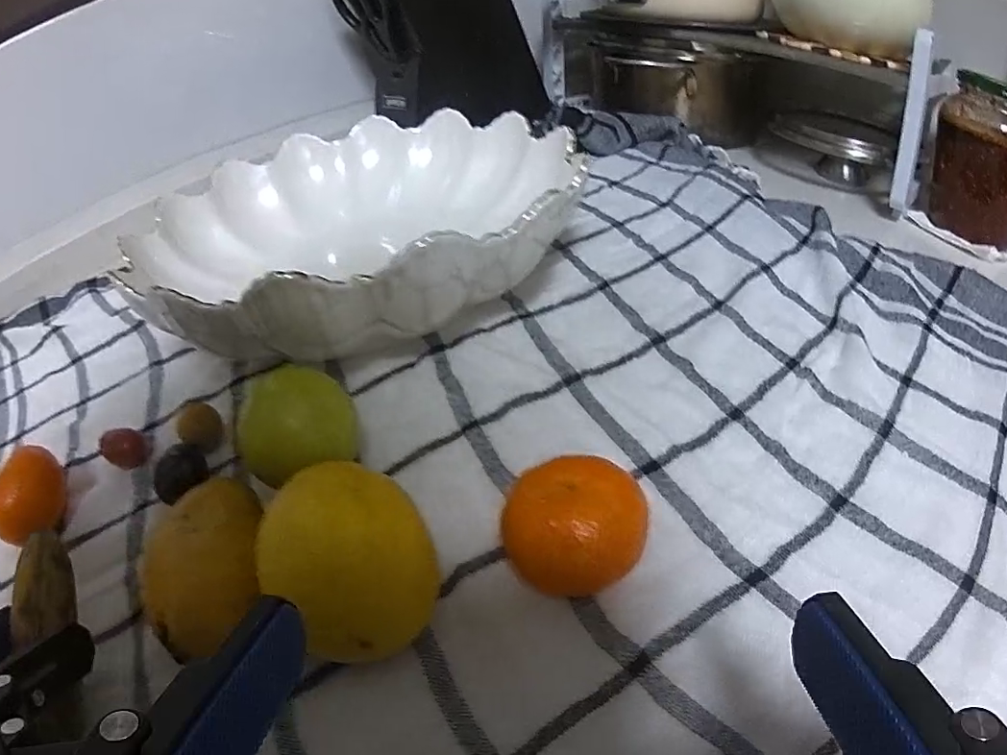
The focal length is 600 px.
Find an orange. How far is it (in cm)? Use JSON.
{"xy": [574, 516], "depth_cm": 17.0}
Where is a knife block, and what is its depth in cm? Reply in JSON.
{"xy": [472, 60], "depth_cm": 45.4}
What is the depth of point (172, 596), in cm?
14.6
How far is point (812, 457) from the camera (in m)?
0.227
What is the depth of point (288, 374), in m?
0.207
